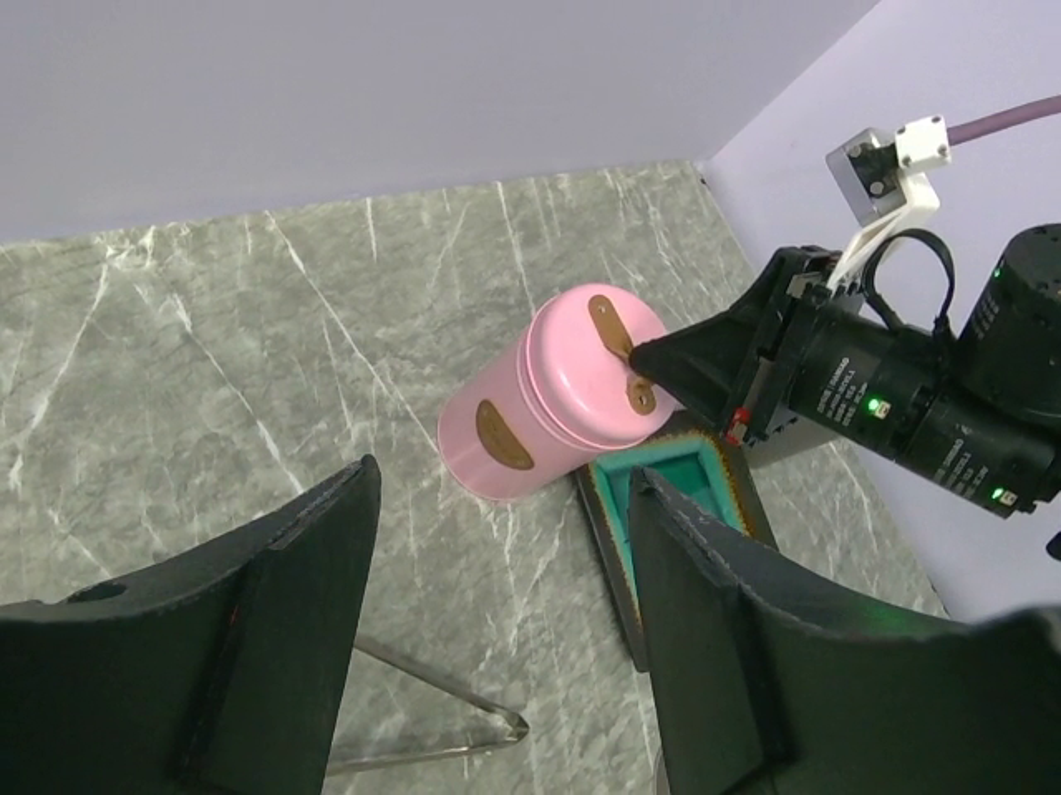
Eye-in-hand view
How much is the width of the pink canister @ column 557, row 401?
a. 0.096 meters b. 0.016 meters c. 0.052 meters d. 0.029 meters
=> a. 0.096 meters
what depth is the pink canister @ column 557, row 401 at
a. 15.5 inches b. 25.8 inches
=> a. 15.5 inches
